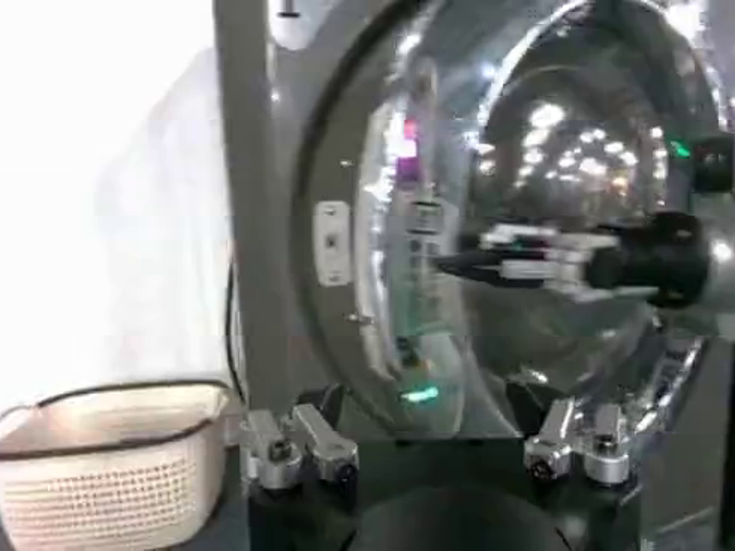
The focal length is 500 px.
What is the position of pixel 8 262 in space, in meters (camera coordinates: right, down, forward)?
(-0.811, -0.029, 1.176)

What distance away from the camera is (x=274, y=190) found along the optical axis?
0.475m

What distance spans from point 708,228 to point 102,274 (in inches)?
49.47

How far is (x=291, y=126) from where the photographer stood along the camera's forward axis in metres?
0.463

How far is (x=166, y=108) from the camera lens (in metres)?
1.201

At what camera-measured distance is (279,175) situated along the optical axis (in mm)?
471

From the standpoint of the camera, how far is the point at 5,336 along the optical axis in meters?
1.198

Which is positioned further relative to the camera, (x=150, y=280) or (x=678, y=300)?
(x=150, y=280)

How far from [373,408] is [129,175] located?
3.165ft

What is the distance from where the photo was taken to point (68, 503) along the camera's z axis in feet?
2.913

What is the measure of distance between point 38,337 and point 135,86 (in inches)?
24.89

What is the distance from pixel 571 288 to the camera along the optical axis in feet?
0.958

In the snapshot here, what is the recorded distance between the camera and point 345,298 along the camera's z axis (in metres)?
0.508

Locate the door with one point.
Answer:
(572,165)

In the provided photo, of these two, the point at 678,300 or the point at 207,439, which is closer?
the point at 678,300

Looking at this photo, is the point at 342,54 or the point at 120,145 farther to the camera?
the point at 120,145

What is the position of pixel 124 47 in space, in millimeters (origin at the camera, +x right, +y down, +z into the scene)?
(-550, -521, 1163)

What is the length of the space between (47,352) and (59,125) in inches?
20.86
